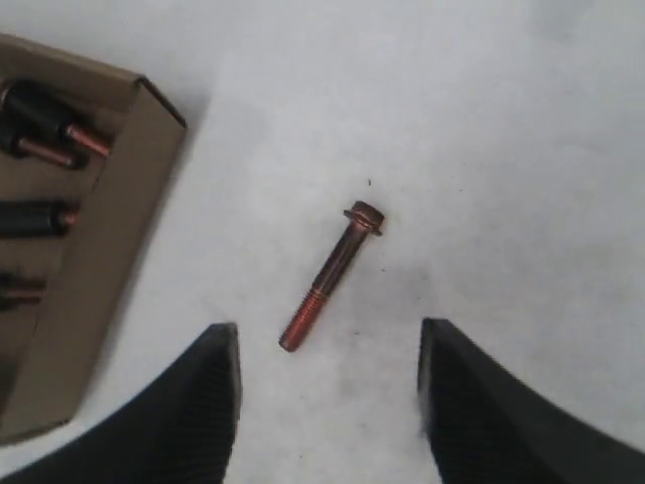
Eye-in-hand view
### camera to point column 24, row 53 distance pls
I need it in inches. Roughly is fine.
9 inches

### Give me the range from the camera to the copper bolt seen at column 332, row 277. I need it in inches. Roughly is fine.
9 inches

### The cardboard box seen at column 92, row 262 and the copper bolt seen at column 332, row 277: distance, in inches? Roughly is fine.
4 inches

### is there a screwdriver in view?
No, I don't see a screwdriver.

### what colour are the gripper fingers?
Black or dark grey

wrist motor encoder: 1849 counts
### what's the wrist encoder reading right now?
The wrist motor encoder reads 1849 counts.

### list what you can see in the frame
Loose flanged bolt, cardboard box with bolts in black sleeves, gripper fingers, pale surface

